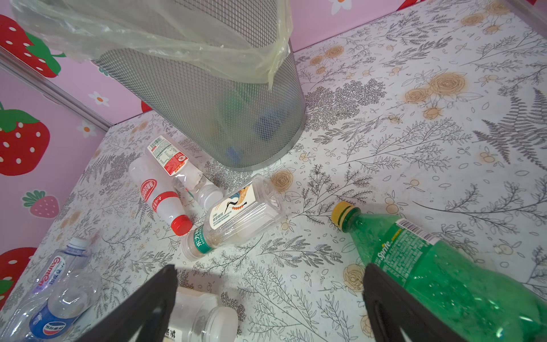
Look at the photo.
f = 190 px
**Question:** If the picture were rotated 90 degrees clockwise, would the green bottle at pixel (444, 266) appear below or above the red-capped bottle at pixel (162, 201)?
**Answer:** Below

**Question:** Would an arrow drawn from the gripper pointing toward the red-capped bottle at pixel (162, 201) aim to the right or left?
**Answer:** Left

**Question:** If someone denied that the green bottle at pixel (444, 266) is farther from the camera than the red-capped bottle at pixel (162, 201), would they be wrong or right?
**Answer:** Right

**Question:** Assuming grippers parked at each side edge of the image and the closer one picks things up, will the left gripper pick up the green bottle at pixel (444, 266)?
**Answer:** No

